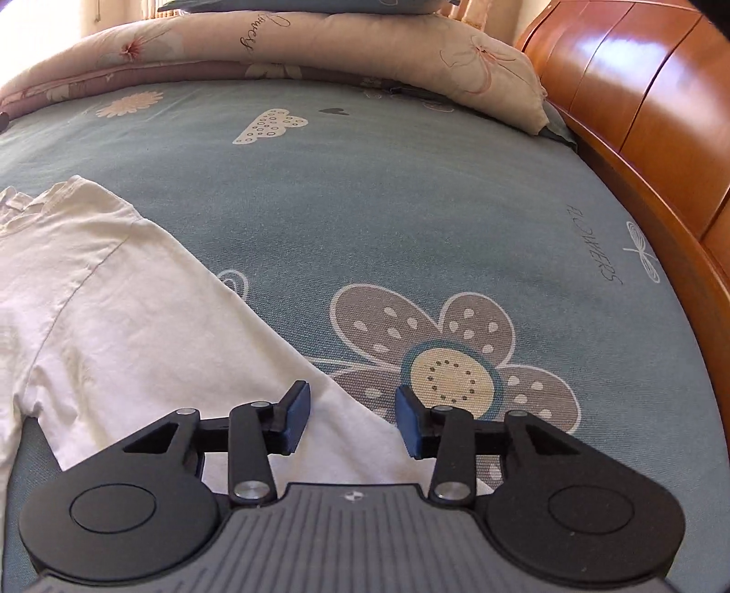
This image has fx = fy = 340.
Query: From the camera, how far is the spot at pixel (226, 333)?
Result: roughly 17.0 cm
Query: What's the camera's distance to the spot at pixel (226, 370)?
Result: roughly 15.8 cm
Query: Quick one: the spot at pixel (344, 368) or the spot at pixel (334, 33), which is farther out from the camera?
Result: the spot at pixel (334, 33)
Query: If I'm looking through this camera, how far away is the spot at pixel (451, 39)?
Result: roughly 47.3 cm
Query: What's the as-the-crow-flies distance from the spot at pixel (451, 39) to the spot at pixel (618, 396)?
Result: roughly 65.2 cm
